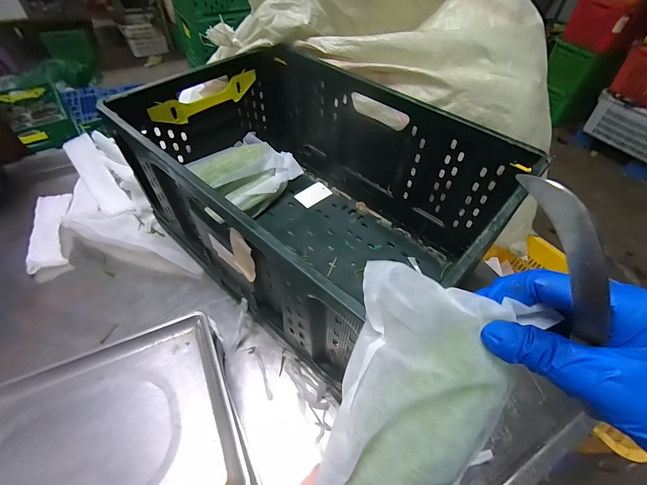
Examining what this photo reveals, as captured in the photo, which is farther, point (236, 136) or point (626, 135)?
point (626, 135)

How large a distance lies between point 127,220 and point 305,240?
1.324 feet

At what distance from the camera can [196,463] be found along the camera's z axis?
1.161 feet

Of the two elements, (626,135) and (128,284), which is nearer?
(128,284)

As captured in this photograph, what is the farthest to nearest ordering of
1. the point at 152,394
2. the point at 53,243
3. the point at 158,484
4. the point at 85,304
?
the point at 53,243 > the point at 85,304 > the point at 152,394 > the point at 158,484

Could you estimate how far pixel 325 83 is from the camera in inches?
25.74

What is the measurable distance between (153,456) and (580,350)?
425mm

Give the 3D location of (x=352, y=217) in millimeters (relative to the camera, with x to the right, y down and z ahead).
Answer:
(70, -60, 756)

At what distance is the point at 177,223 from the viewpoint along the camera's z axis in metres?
0.563

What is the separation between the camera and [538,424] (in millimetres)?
493

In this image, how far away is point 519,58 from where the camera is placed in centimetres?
68.0

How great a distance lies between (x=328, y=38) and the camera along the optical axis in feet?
2.133

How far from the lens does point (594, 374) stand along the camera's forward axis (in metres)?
0.150

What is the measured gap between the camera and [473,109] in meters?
0.661

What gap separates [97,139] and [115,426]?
2.284ft

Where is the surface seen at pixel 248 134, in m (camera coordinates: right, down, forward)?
(-0.181, -0.260, 0.753)

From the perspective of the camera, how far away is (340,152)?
2.418 ft

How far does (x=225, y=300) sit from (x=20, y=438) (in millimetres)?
329

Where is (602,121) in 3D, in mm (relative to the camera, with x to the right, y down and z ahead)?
(1915, -833, 2147)

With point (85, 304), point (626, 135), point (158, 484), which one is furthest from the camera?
point (626, 135)

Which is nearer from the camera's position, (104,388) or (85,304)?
(104,388)

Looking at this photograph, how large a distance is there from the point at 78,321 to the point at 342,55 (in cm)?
74.1

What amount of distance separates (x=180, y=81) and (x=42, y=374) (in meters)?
0.508
